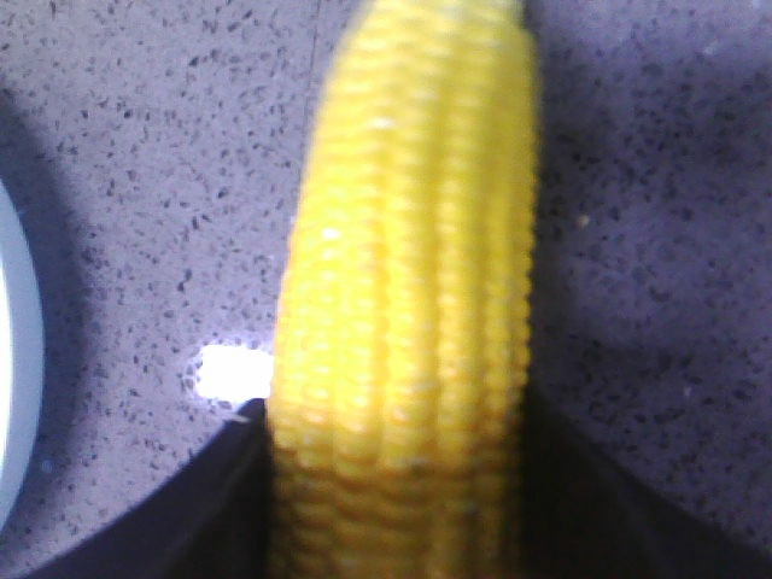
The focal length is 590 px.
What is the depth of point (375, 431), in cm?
9.2
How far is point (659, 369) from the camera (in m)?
0.13
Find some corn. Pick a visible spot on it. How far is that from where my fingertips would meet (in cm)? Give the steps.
Where the fingertips would meet: at (397, 438), depth ≈ 11.7 cm
Corn: at (403, 331), depth ≈ 9.3 cm
Ahead = object depth - fingertip depth = 9.3 - 11.7 = -2.4 cm
Right of the fingertips ≈ 0.0 cm
Down from the fingertips ≈ -2.3 cm
Straight-line distance = √(ahead² + right² + down²) = √((-2.4)² + 0.0² + (-2.3)²) = 3.3 cm
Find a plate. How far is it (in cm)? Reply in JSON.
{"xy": [19, 300], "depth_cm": 14.7}
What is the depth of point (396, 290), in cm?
9.3
